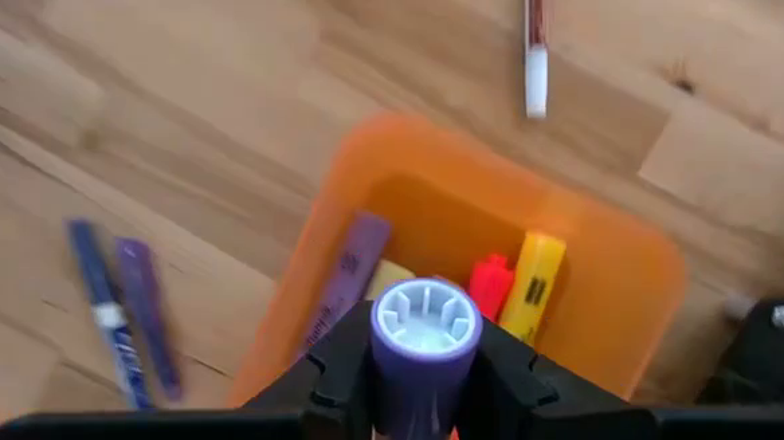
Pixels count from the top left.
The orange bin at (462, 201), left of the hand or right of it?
right

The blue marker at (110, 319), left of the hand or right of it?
left

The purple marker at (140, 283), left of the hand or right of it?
left

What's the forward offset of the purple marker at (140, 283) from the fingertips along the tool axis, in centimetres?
10.6 cm

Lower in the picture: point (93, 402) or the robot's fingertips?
point (93, 402)

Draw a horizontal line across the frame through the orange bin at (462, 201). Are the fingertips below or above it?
below

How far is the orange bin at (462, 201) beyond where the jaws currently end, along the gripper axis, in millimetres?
113 mm

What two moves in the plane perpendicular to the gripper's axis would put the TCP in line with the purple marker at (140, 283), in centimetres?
left 13.1 cm and down 4.4 cm

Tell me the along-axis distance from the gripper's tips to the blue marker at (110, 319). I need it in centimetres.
9.5 cm

